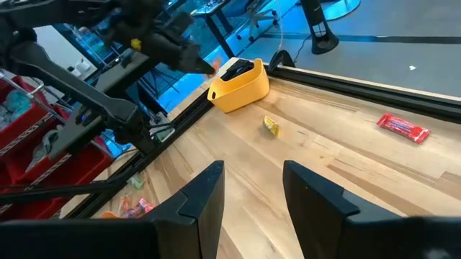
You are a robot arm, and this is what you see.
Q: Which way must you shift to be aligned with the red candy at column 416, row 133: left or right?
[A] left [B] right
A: [B]
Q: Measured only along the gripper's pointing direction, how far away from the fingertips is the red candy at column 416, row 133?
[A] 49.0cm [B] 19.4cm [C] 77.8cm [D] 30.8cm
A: [B]
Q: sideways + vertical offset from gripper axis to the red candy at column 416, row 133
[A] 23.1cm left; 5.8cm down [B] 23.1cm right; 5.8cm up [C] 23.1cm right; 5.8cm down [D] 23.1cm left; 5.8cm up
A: [C]
